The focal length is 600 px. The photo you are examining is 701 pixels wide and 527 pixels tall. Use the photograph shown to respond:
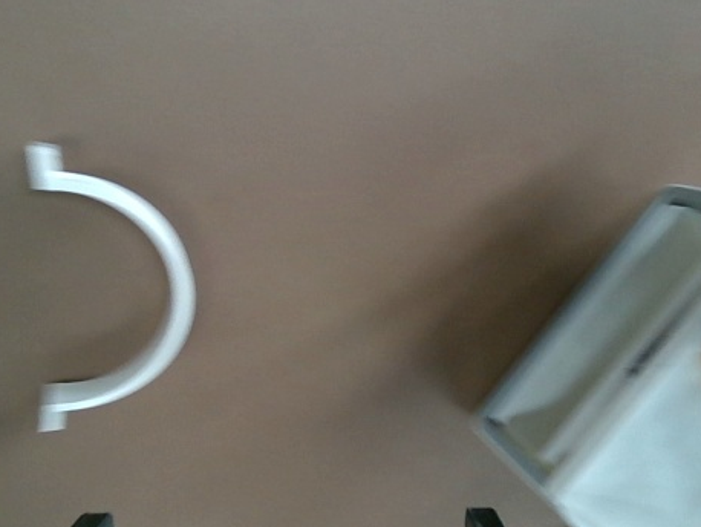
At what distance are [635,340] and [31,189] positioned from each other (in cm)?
47.5

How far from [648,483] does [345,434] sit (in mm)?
237

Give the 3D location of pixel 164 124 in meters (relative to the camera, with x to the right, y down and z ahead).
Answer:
(-0.121, -0.089, 0.385)

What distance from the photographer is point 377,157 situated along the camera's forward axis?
44.4 cm

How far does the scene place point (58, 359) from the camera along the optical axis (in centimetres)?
40.6

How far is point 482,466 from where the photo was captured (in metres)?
0.58

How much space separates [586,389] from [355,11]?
366mm

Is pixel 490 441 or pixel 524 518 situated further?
pixel 524 518

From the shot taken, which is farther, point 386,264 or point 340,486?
point 340,486

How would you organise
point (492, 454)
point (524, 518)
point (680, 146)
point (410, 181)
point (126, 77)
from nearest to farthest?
point (126, 77)
point (410, 181)
point (680, 146)
point (492, 454)
point (524, 518)

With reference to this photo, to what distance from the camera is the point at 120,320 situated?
1.357 feet

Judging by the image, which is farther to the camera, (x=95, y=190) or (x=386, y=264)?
(x=386, y=264)

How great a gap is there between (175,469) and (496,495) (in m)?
0.33

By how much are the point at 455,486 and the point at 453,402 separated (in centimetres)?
10.1

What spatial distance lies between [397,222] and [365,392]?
15.0 centimetres

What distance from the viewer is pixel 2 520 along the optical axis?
42.7 centimetres

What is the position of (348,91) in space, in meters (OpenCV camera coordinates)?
(-0.002, -0.119, 0.420)

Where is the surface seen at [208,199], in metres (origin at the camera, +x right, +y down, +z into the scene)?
(-0.098, -0.044, 0.410)

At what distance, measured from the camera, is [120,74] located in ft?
1.21

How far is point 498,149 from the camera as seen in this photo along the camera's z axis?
18.74 inches

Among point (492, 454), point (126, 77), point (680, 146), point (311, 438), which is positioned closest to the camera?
point (126, 77)

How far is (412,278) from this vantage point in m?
0.49

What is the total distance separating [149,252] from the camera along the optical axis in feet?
1.33
